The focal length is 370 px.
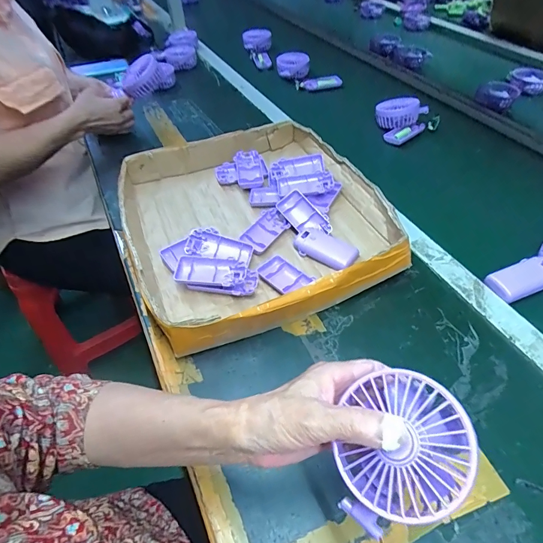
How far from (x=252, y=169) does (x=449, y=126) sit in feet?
1.479

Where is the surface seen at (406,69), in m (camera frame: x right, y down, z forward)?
(0.399, -0.597, 1.089)

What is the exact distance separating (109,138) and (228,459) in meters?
0.751

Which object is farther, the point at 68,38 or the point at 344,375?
the point at 68,38

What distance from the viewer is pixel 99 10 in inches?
55.01

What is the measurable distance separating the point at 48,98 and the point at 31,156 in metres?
0.129

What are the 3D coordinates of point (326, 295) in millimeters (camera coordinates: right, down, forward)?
(68, 30, 459)

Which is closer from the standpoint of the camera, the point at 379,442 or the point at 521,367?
the point at 379,442

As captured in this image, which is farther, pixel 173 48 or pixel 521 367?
pixel 173 48

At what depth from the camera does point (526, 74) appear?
98.2 cm

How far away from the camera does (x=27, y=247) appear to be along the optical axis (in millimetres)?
845

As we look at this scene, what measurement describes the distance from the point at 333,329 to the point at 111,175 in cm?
64.1

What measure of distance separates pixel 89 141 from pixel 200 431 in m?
0.741

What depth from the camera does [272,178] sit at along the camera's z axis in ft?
2.233

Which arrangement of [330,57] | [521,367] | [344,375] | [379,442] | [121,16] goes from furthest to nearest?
[121,16]
[330,57]
[521,367]
[344,375]
[379,442]

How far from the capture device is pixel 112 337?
1.213 meters

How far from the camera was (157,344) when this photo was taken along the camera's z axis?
469mm

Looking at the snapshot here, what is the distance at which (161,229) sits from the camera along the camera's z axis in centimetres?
61.3

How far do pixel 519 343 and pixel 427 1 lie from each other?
63.68 inches

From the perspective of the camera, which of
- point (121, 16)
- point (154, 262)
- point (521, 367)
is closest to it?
point (521, 367)

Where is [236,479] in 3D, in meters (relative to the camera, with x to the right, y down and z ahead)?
(-0.036, 0.212, 0.377)

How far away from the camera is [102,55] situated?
121.8 cm

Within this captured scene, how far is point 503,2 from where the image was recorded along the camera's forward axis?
1.199m
